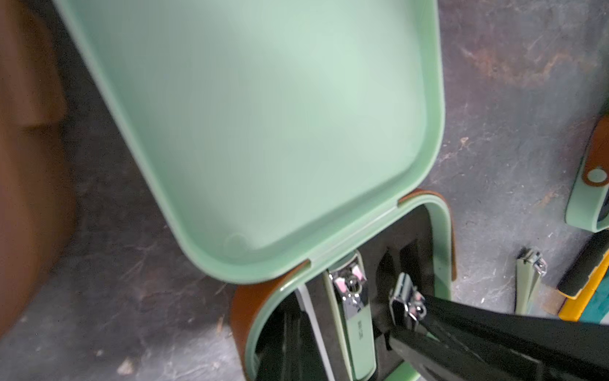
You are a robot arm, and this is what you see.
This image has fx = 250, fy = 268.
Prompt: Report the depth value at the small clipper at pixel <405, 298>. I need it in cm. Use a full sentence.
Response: The small clipper at pixel <405, 298> sits 11.6 centimeters from the camera.

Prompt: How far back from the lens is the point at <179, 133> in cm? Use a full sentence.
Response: The z-distance from the camera to the point at <179, 133> is 6.9 centimeters.

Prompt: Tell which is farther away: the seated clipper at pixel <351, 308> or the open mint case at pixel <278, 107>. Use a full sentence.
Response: Between the seated clipper at pixel <351, 308> and the open mint case at pixel <278, 107>, the object deeper in the scene is the seated clipper.

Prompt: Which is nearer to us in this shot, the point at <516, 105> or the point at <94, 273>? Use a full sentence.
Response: Between the point at <516, 105> and the point at <94, 273>, the lens is nearest to the point at <94, 273>.

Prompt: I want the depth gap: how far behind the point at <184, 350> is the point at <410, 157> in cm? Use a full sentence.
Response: Compared with the point at <184, 350>, the point at <410, 157> is farther from the lens by 2.7 centimeters.

